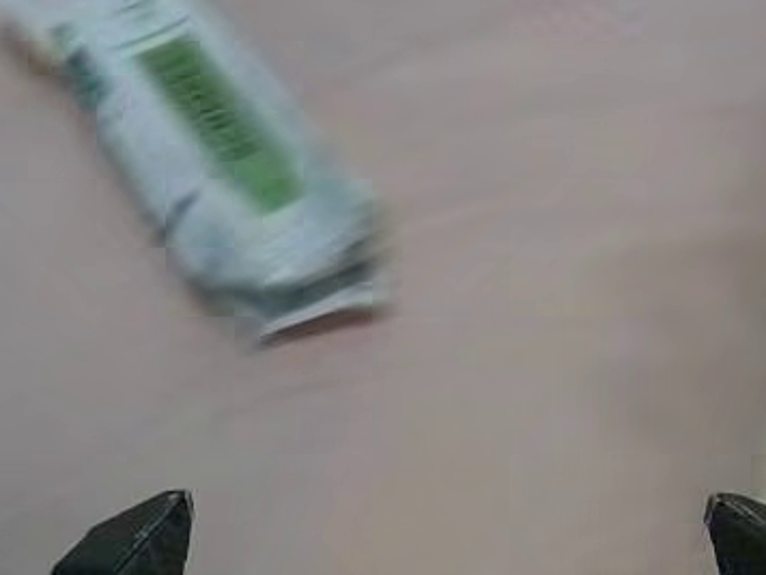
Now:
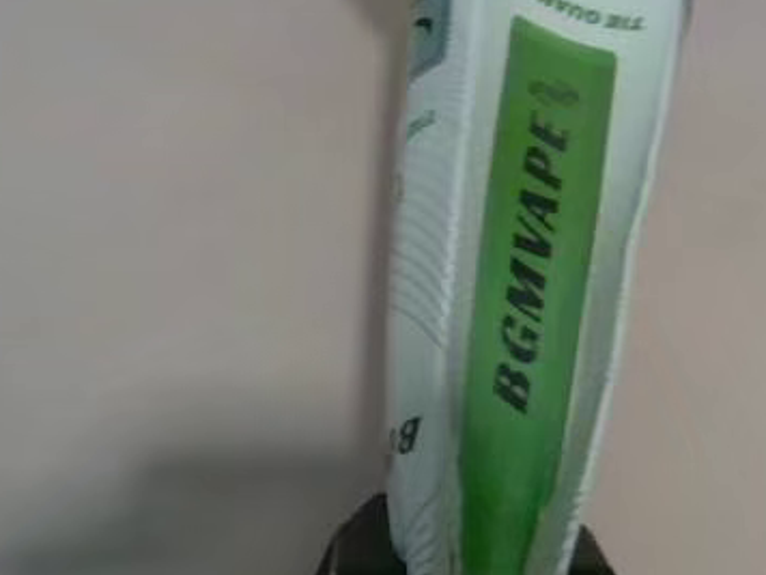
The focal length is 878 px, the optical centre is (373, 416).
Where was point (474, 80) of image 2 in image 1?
[201, 28]
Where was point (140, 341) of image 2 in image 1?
[59, 166]
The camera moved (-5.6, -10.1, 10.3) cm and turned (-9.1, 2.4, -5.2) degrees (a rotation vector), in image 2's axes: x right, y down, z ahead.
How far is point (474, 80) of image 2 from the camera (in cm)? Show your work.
Match in image 1: (201, 28)
Lens distortion: small
Without the rotation = (201, 28) rotated by (9.1, -2.4, 5.2) degrees = (191, -175)
Disparity in x = 191 - 474 = -283 px
Pixels from centre = 191 - 373 = -182 px
Depth = (focal length * move right - pixels from centre * move ahead) / disparity = (878 * (-5.6) - (-182) * 10.3) / (-283) = (-4916.8 - (-1874.6)) / (-283) = -3042.2 / (-283) = 10.7 cm
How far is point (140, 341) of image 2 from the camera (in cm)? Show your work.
Match in image 1: (59, 166)
Lens distortion: small
Without the rotation = (59, 166) rotated by (9.1, -2.4, 5.2) degrees = (28, -31)
Disparity in y = -31 - 341 = -372 px
Pixels from centre = -31 - 416 = -447 px
Depth = (focal length * move down - pixels from centre * move ahead) / disparity = (878 * (-10.1) - (-447) * 10.3) / (-372) = (-8867.8 - (-4604.1)) / (-372) = -4263.7 / (-372) = 11.5 cm
